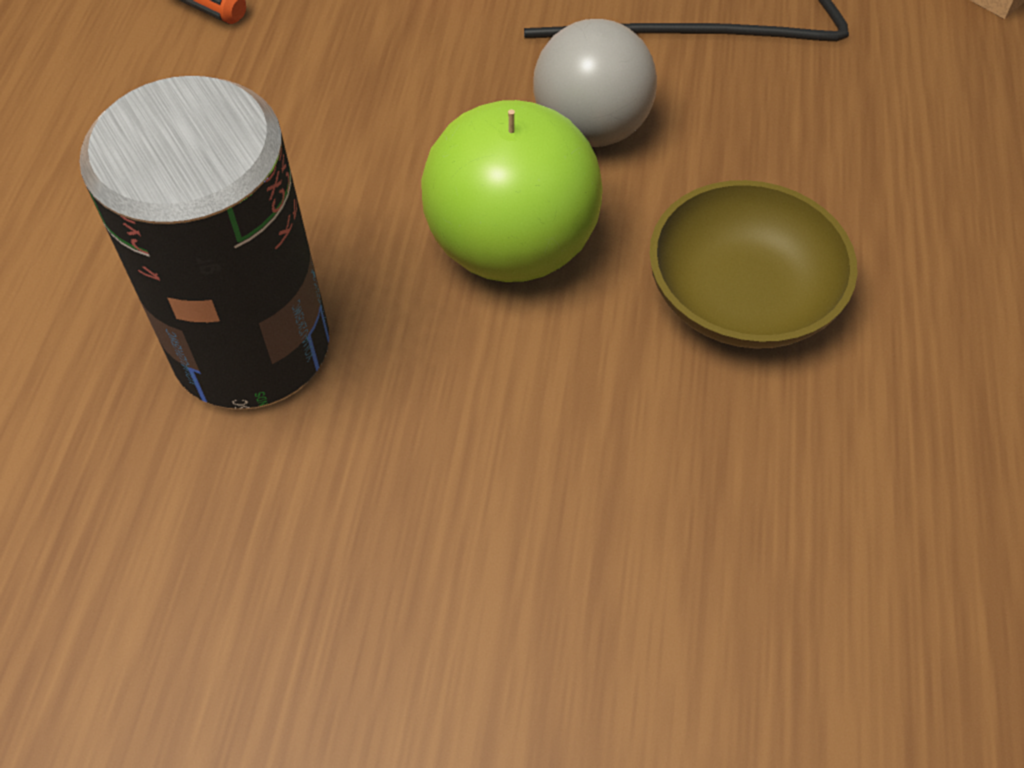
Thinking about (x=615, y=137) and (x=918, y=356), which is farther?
(x=615, y=137)

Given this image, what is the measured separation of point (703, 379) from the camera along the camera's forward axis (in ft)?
1.512

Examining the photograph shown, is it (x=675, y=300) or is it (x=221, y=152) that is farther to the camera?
(x=675, y=300)

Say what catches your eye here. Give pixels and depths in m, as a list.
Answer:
- can (211, 236): 0.363 m

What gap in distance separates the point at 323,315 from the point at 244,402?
4.7cm

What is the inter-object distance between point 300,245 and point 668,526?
0.567 ft

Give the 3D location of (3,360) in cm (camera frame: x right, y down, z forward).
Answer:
(-21.2, -1.0, 46.7)

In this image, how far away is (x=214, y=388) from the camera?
437 mm

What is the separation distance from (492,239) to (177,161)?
0.425 feet

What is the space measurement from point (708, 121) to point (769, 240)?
3.21 inches

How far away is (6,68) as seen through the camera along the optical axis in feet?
1.847

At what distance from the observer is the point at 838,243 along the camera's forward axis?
473 millimetres

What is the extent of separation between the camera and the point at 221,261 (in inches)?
14.71

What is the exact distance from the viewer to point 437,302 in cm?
48.3

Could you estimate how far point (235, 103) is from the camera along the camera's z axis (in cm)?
37.6

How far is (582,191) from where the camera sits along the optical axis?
446 millimetres

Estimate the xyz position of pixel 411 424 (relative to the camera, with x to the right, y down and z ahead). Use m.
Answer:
(-0.040, 0.016, 0.450)
